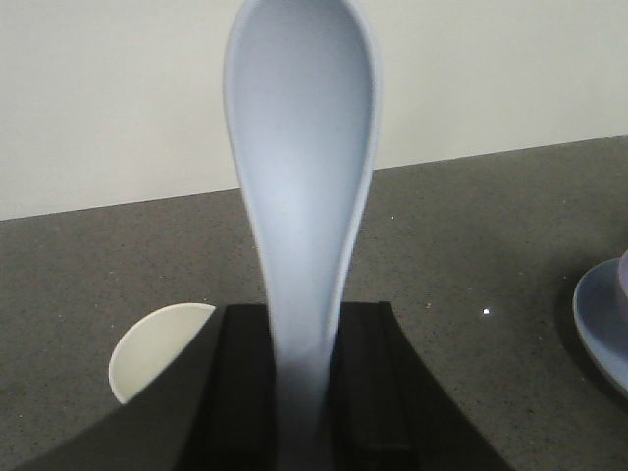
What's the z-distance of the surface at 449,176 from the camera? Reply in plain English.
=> Along the camera's viewing axis, the surface at 449,176 is 71.7cm out.
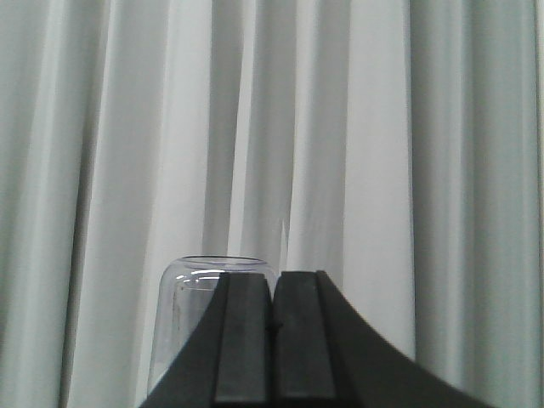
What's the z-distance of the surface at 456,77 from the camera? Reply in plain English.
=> Along the camera's viewing axis, the surface at 456,77 is 80.2cm out.
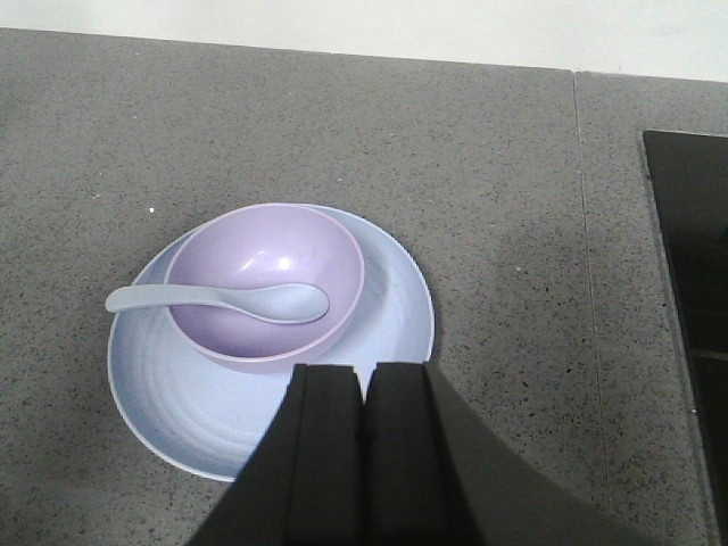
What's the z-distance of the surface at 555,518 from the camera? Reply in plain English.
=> Along the camera's viewing axis, the surface at 555,518 is 6.4cm out.
